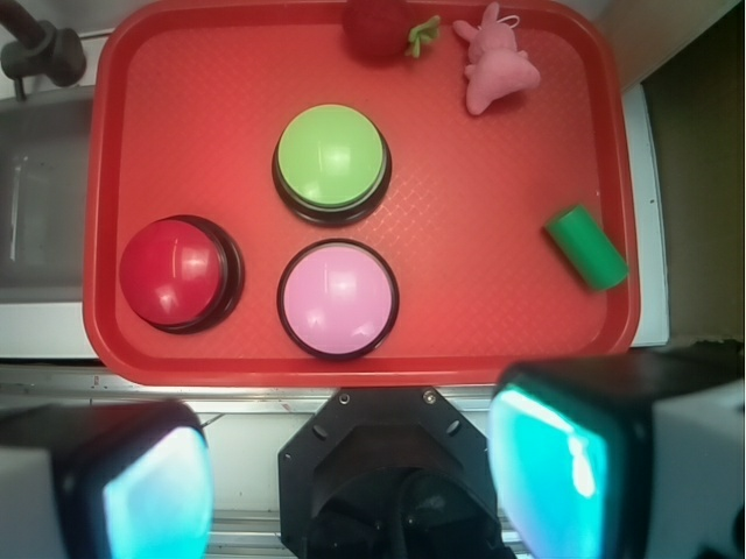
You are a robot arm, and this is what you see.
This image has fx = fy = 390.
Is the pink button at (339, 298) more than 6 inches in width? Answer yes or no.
no

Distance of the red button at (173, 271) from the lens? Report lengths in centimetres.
24.6

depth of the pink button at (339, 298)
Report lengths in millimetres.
250

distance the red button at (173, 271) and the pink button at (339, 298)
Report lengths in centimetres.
10.9

